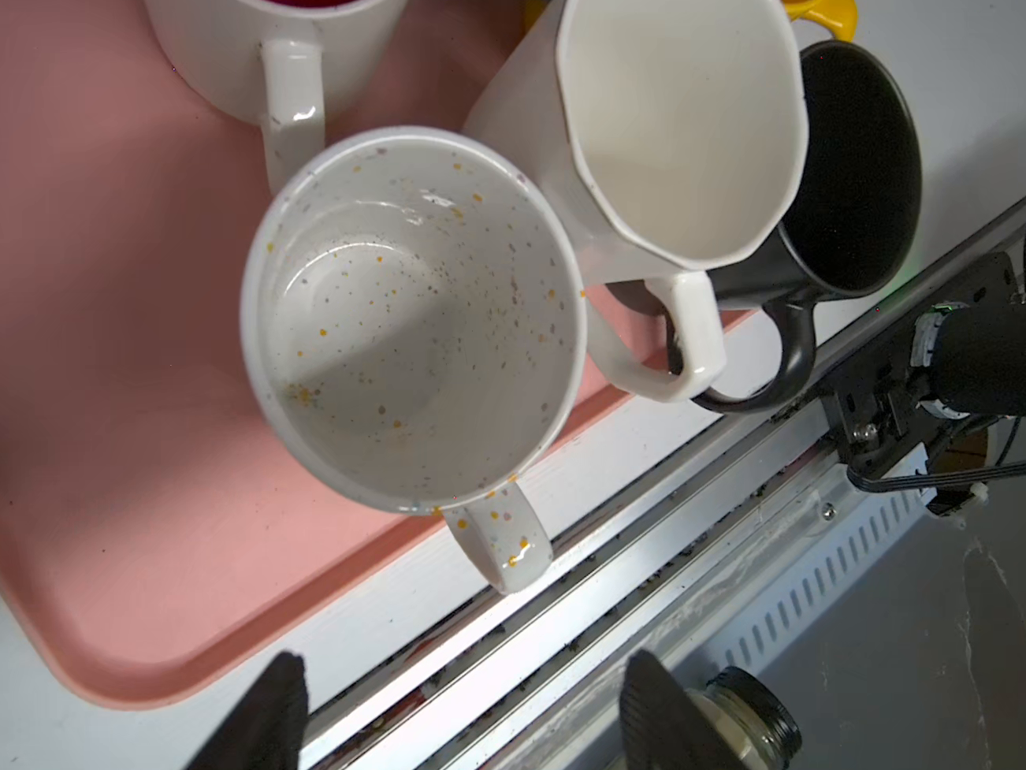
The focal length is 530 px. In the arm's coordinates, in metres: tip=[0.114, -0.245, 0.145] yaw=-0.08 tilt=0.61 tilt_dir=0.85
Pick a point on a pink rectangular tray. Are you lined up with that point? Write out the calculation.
Pink rectangular tray: at (9, 198)
Going straight down, the gripper lands at: (337, 508)
Error right in the image: about -0.108 m
Error up in the image: about 0.107 m
Image right, in the arm's axes = (cos(yaw), sin(yaw)) = (cos(-0.08), sin(-0.08)) = (0.997, -0.080)
Image up, in the arm's axes = (-sin(yaw), cos(yaw)) = (0.080, 0.997)
Move = error right * image right + error up * image up = -0.108 * (0.997, -0.080) + 0.107 * (0.080, 0.997) = (-0.099, 0.115) m
Target = tip + move = (0.114, -0.245) + (-0.099, 0.115) = (0.015, -0.130) m
Length of the move = sqrt((-0.099)^2 + 0.115^2) = 0.152 m
Lined up (within 0.02 m)? 0.152 >= 0.02, so no
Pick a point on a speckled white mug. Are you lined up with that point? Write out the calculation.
Speckled white mug: at (413, 287)
Going straight down, the gripper lands at: (337, 508)
Error right in the image: about 0.030 m
Error up in the image: about 0.086 m
Image right, in the arm's axes = (cos(yaw), sin(yaw)) = (cos(-0.08), sin(-0.08)) = (0.997, -0.080)
Image up, in the arm's axes = (-sin(yaw), cos(yaw)) = (0.080, 0.997)
Move = error right * image right + error up * image up = 0.030 * (0.997, -0.080) + 0.086 * (0.080, 0.997) = (0.037, 0.083) m
Target = tip + move = (0.114, -0.245) + (0.037, 0.083) = (0.151, -0.162) m
Length of the move = sqrt(0.037^2 + 0.083^2) = 0.091 m
Lined up (within 0.02 m)? 0.091 >= 0.02, so no
